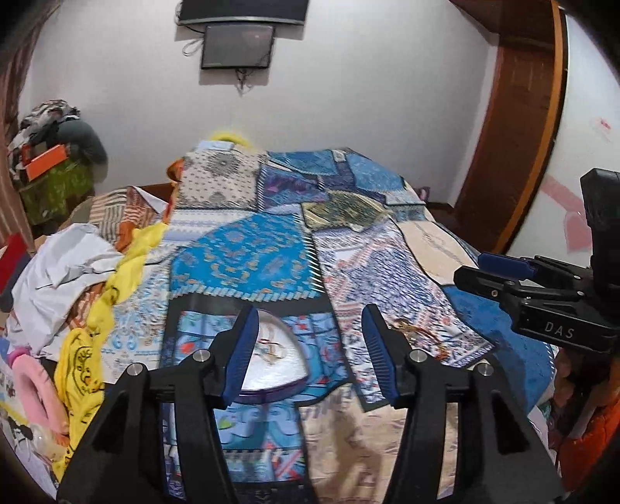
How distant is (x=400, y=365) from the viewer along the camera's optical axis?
0.073 meters

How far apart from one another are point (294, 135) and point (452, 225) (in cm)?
163.5

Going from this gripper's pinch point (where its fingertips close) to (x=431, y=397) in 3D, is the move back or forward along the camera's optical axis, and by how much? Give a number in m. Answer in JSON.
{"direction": "back", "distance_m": 0.075}

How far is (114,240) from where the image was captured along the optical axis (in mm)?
641

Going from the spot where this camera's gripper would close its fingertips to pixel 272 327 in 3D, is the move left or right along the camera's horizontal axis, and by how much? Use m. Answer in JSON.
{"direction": "left", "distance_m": 0.041}

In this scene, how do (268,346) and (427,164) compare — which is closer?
(268,346)

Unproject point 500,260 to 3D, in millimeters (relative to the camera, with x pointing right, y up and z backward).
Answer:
(173, -10, -167)

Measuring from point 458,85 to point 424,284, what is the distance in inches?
81.53

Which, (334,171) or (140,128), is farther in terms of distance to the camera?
(140,128)

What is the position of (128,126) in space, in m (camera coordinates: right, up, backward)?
(-1.155, 0.782, -1.017)

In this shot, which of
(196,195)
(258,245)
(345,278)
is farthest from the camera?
(196,195)

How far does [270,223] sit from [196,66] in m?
1.260

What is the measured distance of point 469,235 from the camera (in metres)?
1.838

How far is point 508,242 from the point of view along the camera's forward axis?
102.0 centimetres

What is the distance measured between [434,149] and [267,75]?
1472 millimetres

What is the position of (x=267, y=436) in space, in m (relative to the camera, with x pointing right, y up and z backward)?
(-0.039, -0.167, -0.163)

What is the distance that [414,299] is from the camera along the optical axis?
27.9 cm

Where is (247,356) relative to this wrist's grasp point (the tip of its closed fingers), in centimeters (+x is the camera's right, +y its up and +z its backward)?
(-2.7, -1.1, 3.7)

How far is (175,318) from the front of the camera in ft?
0.826

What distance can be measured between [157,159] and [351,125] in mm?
1324

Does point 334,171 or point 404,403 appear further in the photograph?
point 334,171

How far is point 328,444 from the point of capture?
0.148 m

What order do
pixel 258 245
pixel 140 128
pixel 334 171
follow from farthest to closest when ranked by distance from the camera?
pixel 140 128 > pixel 334 171 > pixel 258 245

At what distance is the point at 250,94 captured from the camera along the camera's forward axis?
1.176 meters

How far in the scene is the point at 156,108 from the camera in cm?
103.0

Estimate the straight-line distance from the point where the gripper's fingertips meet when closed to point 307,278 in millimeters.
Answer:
219

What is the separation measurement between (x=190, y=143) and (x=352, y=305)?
146.5 centimetres
